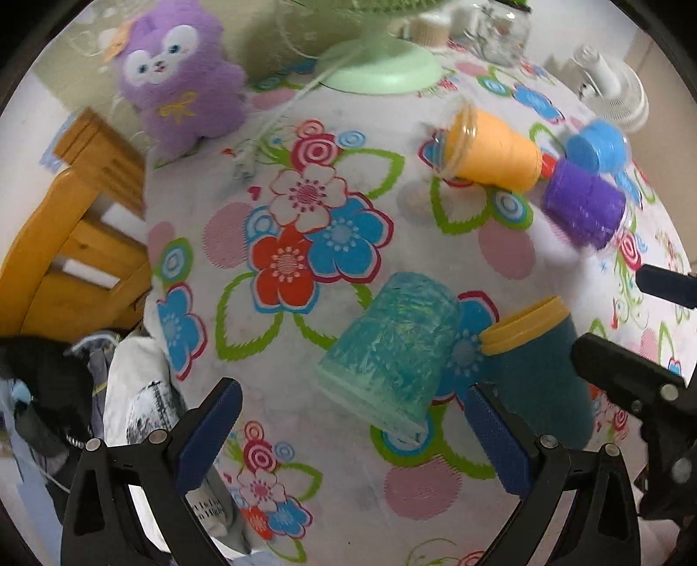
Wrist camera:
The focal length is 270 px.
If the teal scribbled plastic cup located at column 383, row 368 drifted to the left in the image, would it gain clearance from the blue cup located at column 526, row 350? Yes.
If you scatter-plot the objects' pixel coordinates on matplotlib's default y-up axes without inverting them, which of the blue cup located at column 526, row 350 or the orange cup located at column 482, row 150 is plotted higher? The blue cup.
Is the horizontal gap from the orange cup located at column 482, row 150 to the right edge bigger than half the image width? No.
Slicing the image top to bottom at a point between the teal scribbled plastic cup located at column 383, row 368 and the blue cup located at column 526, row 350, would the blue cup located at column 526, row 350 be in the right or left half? Right.
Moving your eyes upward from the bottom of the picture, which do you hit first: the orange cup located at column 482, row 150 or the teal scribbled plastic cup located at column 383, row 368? The teal scribbled plastic cup.
